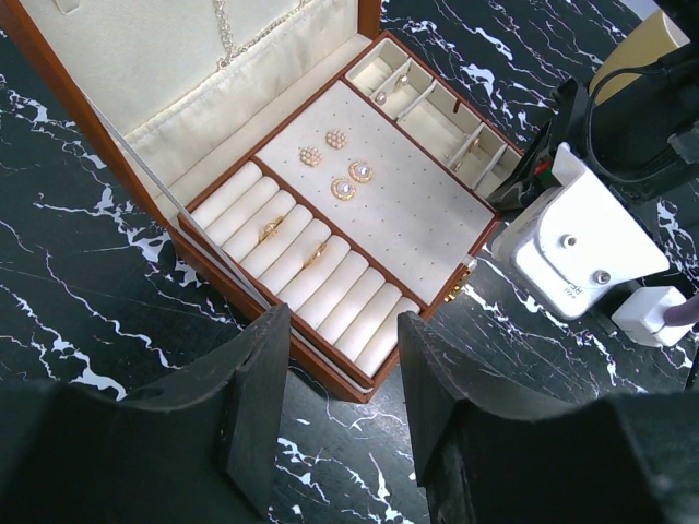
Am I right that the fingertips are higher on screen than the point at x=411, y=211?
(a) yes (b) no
b
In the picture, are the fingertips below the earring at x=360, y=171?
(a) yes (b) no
a
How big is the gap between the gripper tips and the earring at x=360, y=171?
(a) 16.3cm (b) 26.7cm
a
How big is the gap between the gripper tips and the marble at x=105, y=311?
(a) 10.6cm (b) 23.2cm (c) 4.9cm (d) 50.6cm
b
